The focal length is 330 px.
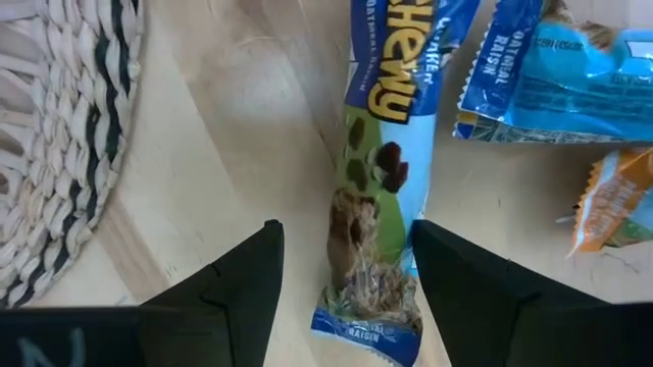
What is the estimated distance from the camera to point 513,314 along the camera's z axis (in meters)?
0.06

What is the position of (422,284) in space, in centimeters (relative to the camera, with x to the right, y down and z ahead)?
(2.9, 3.1, 9.9)

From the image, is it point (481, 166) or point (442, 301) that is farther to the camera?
point (481, 166)

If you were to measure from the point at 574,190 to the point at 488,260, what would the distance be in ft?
0.19

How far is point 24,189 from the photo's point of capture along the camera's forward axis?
0.395ft

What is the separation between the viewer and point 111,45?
0.10 metres

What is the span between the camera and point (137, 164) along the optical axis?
0.388 ft

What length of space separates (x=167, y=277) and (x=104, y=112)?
0.07m

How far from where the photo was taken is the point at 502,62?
89 millimetres

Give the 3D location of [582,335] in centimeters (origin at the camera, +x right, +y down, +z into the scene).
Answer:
(3.7, 2.2, 4.7)

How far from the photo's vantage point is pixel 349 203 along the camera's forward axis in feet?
0.32

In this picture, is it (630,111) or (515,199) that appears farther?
(515,199)

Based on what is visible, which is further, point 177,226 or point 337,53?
point 177,226

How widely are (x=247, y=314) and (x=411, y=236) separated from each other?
0.177 ft

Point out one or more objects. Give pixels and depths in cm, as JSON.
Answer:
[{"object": "table", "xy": [245, 121], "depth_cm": 11.1}, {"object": "granola bar", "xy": [383, 153], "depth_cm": 8.8}, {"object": "woven mat", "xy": [61, 133], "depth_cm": 11.2}]

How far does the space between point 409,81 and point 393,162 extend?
2.1cm

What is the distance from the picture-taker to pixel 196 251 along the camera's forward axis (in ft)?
0.42

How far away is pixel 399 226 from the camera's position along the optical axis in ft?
0.31
